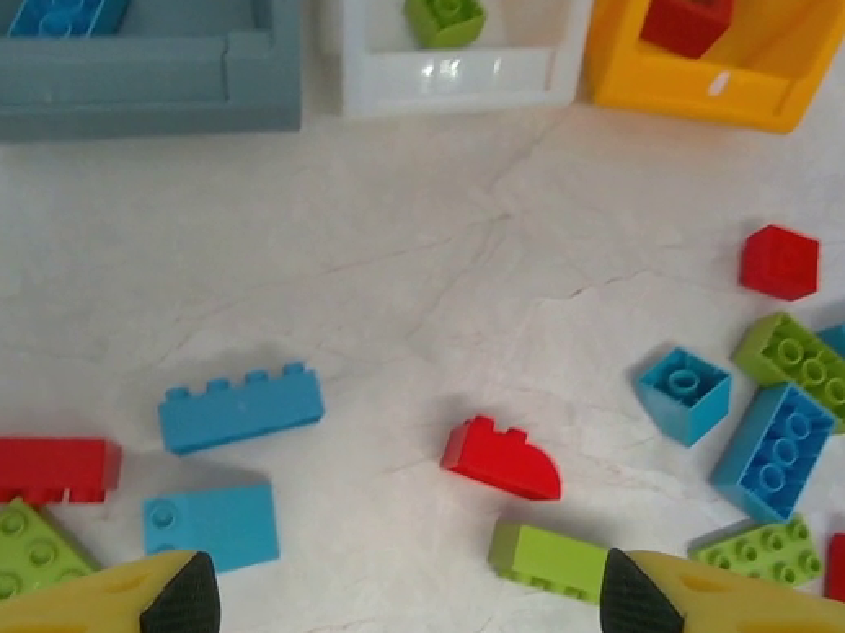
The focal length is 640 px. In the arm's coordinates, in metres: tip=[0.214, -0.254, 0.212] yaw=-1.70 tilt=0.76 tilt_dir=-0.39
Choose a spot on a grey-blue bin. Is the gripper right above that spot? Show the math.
Grey-blue bin: pixel (87, 62)
Where the gripper would land: (297, 546)
Error right in the picture ≈ -0.094 m
Error up in the picture ≈ 0.182 m
Picture right, in the arm's axes = (cos(yaw), sin(yaw)) = (cos(-1.70), sin(-1.70)) = (-0.129, -0.992)
Picture up, in the arm's axes = (-sin(yaw), cos(yaw)) = (0.992, -0.129)
Move = error right × picture right + error up × picture up = -0.094 × (-0.129, -0.992) + 0.182 × (0.992, -0.129) = (0.193, 0.070) m
Goal = tip + move = (0.214, -0.254) + (0.193, 0.070) = (0.407, -0.184) m
Length of the move = √(0.193² + 0.070²) = 0.205 m
Lined up (within 0.02 m)? 0.205 ≥ 0.02, so no
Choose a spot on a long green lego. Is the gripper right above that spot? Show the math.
Long green lego: pixel (548, 557)
Where the gripper would land: (297, 546)
Error right in the picture ≈ 0.100 m
Error up in the picture ≈ -0.004 m
Picture right, in the arm's axes = (cos(yaw), sin(yaw)) = (cos(-1.70), sin(-1.70)) = (-0.129, -0.992)
Picture up, in the arm's axes = (-sin(yaw), cos(yaw)) = (0.992, -0.129)
Move = error right × picture right + error up × picture up = 0.100 × (-0.129, -0.992) + (-0.004) × (0.992, -0.129) = (-0.017, -0.099) m
Goal = tip + move = (0.214, -0.254) + (-0.017, -0.099) = (0.197, -0.353) m
Length of the move = √((-0.017)² + (-0.099)²) = 0.100 m
Lined up (within 0.02 m)? 0.100 ≥ 0.02, so no
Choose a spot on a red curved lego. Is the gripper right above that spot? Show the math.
Red curved lego: pixel (499, 457)
Where the gripper would land: (297, 546)
Error right in the picture ≈ 0.081 m
Error up in the picture ≈ 0.037 m
Picture right, in the arm's axes = (cos(yaw), sin(yaw)) = (cos(-1.70), sin(-1.70)) = (-0.129, -0.992)
Picture up, in the arm's axes = (-sin(yaw), cos(yaw)) = (0.992, -0.129)
Move = error right × picture right + error up × picture up = 0.081 × (-0.129, -0.992) + 0.037 × (0.992, -0.129) = (0.026, -0.085) m
Goal = tip + move = (0.214, -0.254) + (0.026, -0.085) = (0.240, -0.339) m
Length of the move = √(0.026² + (-0.085)²) = 0.089 m
Lined up (within 0.02 m)? 0.089 ≥ 0.02, so no
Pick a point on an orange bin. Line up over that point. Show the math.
Orange bin: pixel (708, 80)
Where the gripper would land: (297, 546)
Error right in the picture ≈ 0.199 m
Error up in the picture ≈ 0.232 m
Picture right, in the arm's axes = (cos(yaw), sin(yaw)) = (cos(-1.70), sin(-1.70)) = (-0.129, -0.992)
Picture up, in the arm's axes = (-sin(yaw), cos(yaw)) = (0.992, -0.129)
Move = error right × picture right + error up × picture up = 0.199 × (-0.129, -0.992) + 0.232 × (0.992, -0.129) = (0.204, -0.227) m
Goal = tip + move = (0.214, -0.254) + (0.204, -0.227) = (0.418, -0.481) m
Length of the move = √(0.204² + (-0.227)²) = 0.305 m
Already lined up (within 0.02 m)? 0.305 ≥ 0.02, so no
